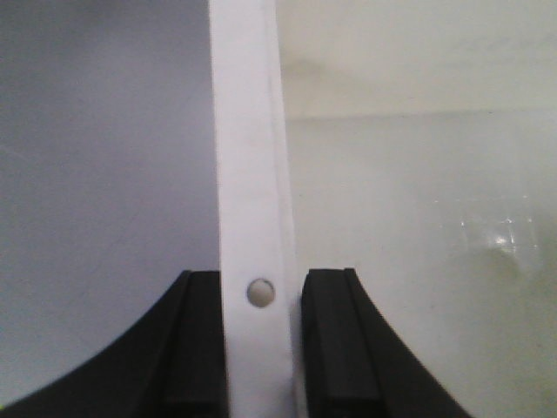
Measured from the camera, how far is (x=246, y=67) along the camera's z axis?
0.365 ft

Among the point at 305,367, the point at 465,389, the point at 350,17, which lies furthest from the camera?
the point at 465,389

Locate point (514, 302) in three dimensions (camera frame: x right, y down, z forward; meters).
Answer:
(0.177, 0.081, 0.311)

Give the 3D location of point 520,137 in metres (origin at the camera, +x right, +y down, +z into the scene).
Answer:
(0.200, -0.042, 0.343)

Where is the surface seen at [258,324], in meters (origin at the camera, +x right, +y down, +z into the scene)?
(-0.002, 0.029, 0.091)

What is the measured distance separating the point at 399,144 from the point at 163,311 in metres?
0.276

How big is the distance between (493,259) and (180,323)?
296 millimetres

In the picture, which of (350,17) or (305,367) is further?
(350,17)

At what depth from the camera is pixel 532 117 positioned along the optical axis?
0.346 metres

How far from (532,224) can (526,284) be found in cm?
4.7

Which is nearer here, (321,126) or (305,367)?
(305,367)

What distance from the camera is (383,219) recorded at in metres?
0.314

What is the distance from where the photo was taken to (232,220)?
0.099 meters

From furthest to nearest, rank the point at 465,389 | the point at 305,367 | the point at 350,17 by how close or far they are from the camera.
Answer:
1. the point at 465,389
2. the point at 350,17
3. the point at 305,367

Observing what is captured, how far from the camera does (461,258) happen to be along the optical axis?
12.44 inches

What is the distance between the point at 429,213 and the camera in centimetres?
32.2

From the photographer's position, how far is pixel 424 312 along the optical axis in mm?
300

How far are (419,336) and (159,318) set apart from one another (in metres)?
0.260

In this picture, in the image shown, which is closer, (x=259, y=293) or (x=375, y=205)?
(x=259, y=293)

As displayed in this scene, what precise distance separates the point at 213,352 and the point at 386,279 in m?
0.245

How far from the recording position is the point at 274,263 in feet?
0.315

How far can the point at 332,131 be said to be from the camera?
331 mm

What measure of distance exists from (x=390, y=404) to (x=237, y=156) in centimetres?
6.2
